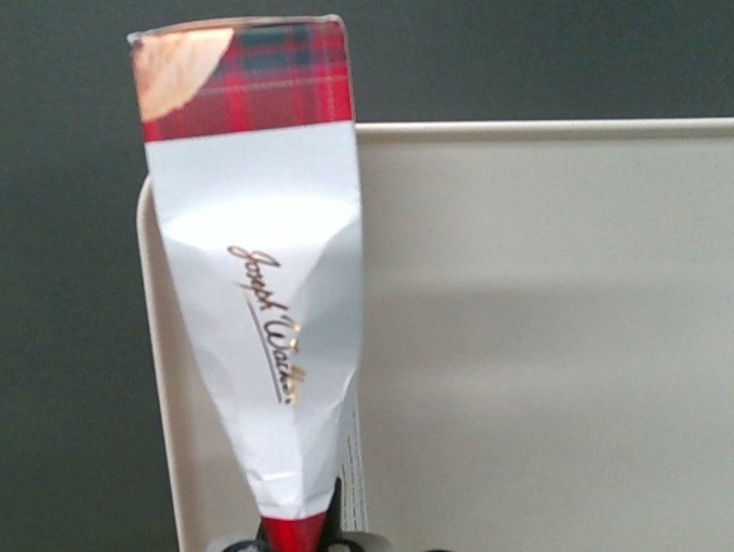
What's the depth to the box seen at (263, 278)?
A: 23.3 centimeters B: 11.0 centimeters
B
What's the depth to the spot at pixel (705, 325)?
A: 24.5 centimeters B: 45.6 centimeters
A
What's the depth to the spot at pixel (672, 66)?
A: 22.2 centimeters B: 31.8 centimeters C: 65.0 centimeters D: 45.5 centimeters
A
